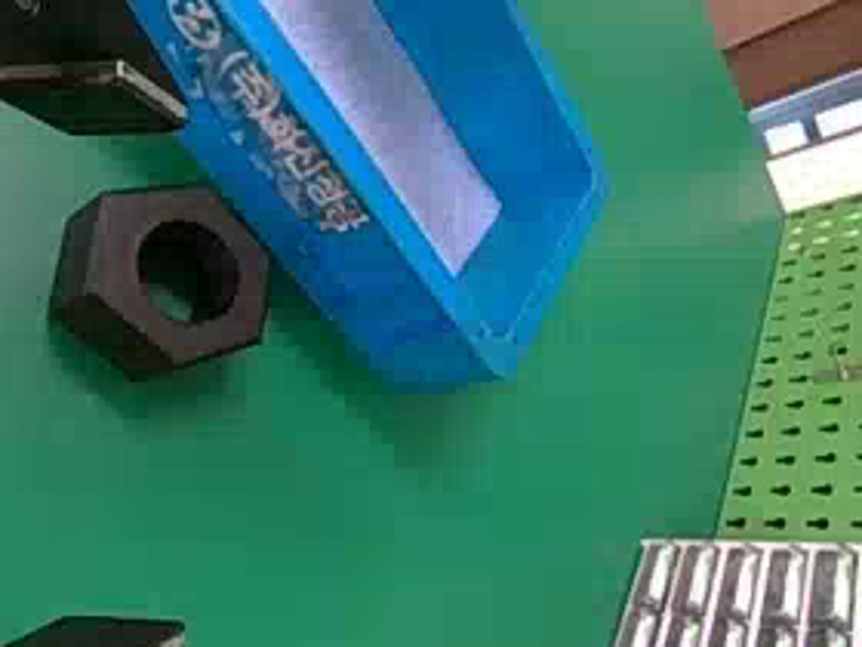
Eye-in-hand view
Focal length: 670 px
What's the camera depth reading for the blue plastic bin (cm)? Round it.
36

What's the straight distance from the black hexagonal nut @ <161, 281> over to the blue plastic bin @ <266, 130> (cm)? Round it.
10

